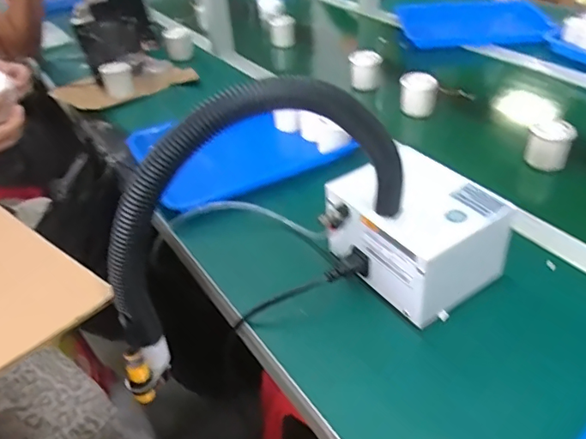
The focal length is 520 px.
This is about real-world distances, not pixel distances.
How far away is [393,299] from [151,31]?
103.3cm

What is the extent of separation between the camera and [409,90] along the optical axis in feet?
2.920

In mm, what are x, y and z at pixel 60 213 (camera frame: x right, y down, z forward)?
(-414, -11, 921)

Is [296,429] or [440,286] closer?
[440,286]

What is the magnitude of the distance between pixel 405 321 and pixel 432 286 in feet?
0.191

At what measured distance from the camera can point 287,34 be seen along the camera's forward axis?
3.934ft

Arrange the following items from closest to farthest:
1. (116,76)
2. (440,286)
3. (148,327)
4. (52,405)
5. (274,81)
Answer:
(274,81), (148,327), (440,286), (52,405), (116,76)

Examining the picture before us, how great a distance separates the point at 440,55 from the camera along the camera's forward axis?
3.752 feet

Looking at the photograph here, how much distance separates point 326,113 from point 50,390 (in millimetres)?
601

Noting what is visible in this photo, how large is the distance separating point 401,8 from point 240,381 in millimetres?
1026

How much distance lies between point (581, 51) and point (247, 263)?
78.0 centimetres

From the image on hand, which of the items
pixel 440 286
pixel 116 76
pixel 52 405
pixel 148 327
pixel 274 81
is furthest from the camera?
pixel 116 76

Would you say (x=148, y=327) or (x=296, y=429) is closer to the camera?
(x=148, y=327)

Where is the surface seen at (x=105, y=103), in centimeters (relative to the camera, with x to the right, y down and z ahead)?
(-37.5, -23.2, 103.3)

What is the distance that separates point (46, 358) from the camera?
0.803 metres

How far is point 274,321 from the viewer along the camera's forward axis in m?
0.562

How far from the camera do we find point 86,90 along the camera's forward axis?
42.33 inches

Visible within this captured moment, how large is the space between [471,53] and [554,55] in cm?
16.3

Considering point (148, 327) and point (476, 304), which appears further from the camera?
point (476, 304)

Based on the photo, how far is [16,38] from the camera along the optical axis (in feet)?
3.888

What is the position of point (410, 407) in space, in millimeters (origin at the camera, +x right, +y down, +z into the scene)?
(122, 195, 537)

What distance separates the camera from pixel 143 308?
45.6cm

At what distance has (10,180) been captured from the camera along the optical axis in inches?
53.34
